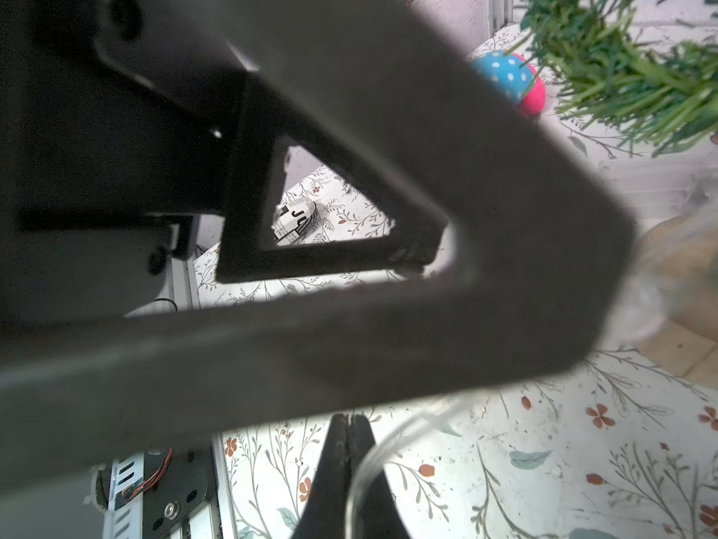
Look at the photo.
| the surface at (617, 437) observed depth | 196 millimeters |
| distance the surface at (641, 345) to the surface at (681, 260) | 59 millimeters |
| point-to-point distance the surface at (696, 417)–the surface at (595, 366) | 51 millimeters |
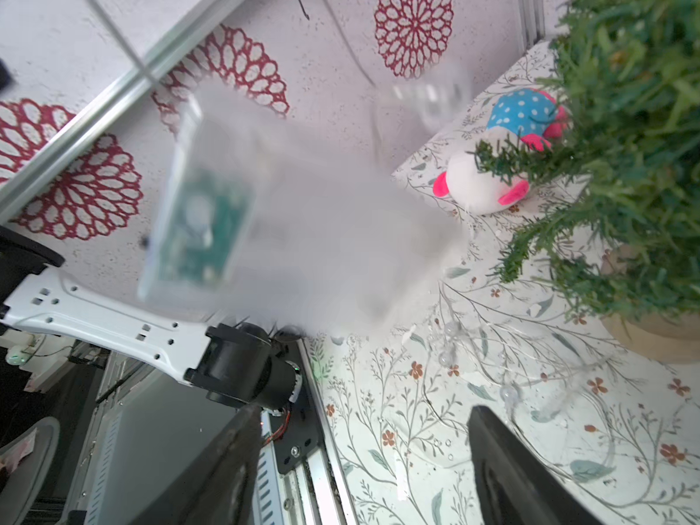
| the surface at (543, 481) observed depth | 63 millimeters |
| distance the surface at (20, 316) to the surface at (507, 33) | 909 millimeters |
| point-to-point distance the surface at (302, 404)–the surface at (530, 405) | 284 millimeters |
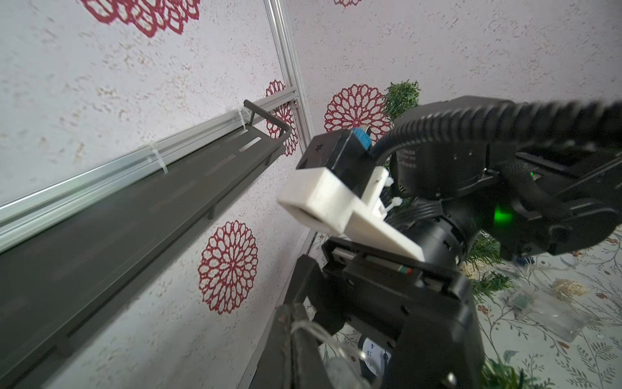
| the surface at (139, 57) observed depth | 280 millimeters |
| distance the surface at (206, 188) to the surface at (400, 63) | 573 millimeters |
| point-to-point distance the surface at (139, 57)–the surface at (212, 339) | 408 millimeters |
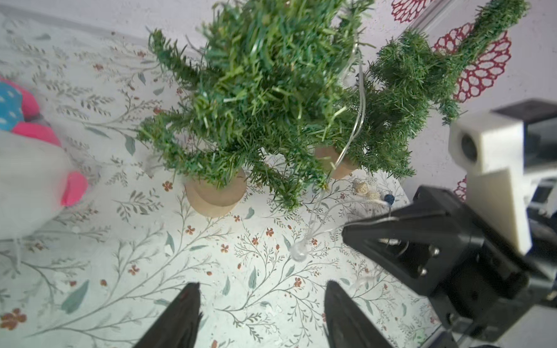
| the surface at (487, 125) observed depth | 139 millimeters |
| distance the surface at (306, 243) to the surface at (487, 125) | 332 millimeters |
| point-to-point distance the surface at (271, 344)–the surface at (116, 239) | 262 millimeters |
